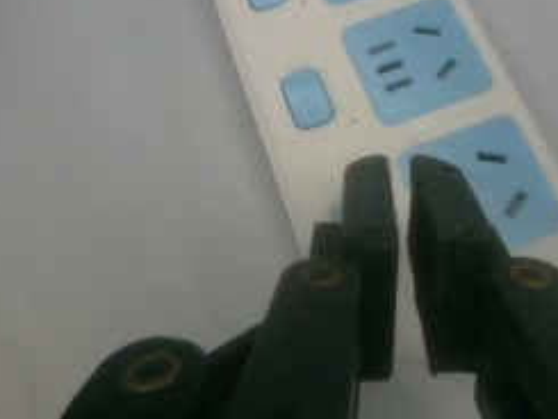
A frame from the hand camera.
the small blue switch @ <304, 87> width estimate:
11 mm.
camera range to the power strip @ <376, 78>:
140 mm.
